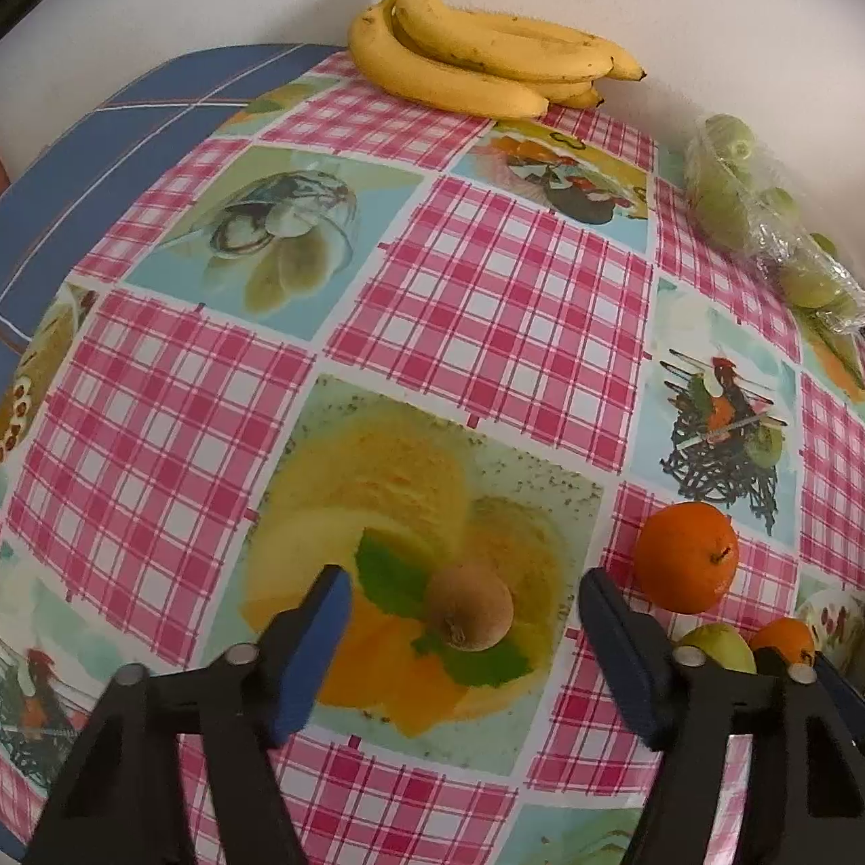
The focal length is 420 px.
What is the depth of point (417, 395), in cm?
14.5
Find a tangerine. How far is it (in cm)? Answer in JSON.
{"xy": [685, 553], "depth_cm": 11.6}
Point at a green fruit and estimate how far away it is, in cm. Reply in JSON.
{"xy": [716, 640], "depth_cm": 11.1}
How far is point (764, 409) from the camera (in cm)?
17.8
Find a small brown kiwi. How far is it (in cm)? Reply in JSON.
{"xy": [467, 600], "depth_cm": 10.8}
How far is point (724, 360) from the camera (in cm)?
18.0
